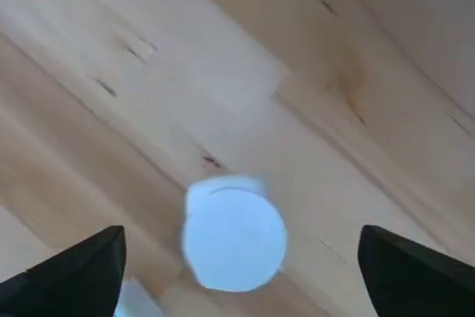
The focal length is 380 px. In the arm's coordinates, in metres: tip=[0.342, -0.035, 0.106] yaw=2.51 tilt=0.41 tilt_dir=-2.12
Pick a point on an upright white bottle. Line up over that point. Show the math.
Upright white bottle: pixel (233, 233)
Spot straight below the gripper: (237, 231)
Error right in the picture ≈ -0.001 m
Error up in the picture ≈ -0.001 m
Picture right, in the arm's axes = (cos(yaw), sin(yaw)) = (cos(2.51), sin(2.51)) = (-0.807, 0.590)
Picture up, in the arm's axes = (-sin(yaw), cos(yaw)) = (-0.590, -0.807)
Move = error right × picture right + error up × picture up = -0.001 × (-0.807, 0.590) + (-0.001) × (-0.590, -0.807) = (0.001, 0.000) m
Target = tip + move = (0.342, -0.035) + (0.001, 0.000) = (0.343, -0.035) m
Length of the move = √(0.001² + 0.000²) = 0.001 m
Lined up already (within 0.02 m)? 0.001 < 0.02, so yes
